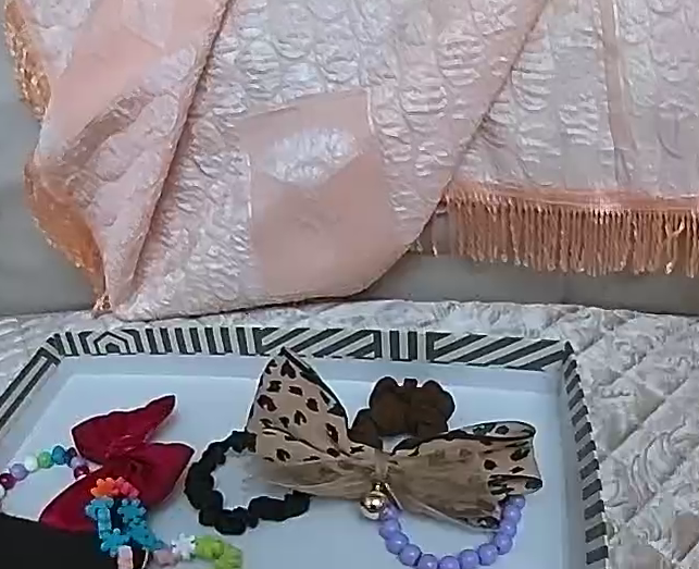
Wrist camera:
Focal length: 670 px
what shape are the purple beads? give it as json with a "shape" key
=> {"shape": "round"}
How far from the camera would you say the striped tray at [589, 484] is? (Unit: inches) A rough figure will do.
=> About 11 inches
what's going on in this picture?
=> a patterned tray of hair bows, scrunchies and beaded bands sits on a quilted surface, with a shiny fringed pink cloth draped behind it.
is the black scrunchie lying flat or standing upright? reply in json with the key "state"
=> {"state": "lying flat"}
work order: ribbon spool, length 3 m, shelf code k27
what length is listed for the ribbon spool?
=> 3 m
Which of pixel [515, 23] and pixel [378, 514] is at the greater distance from the camera?
=> Pixel [515, 23]
How far back from the lens is pixel [488, 144]? (Unit: inches) A rough figure will do.
=> About 17 inches
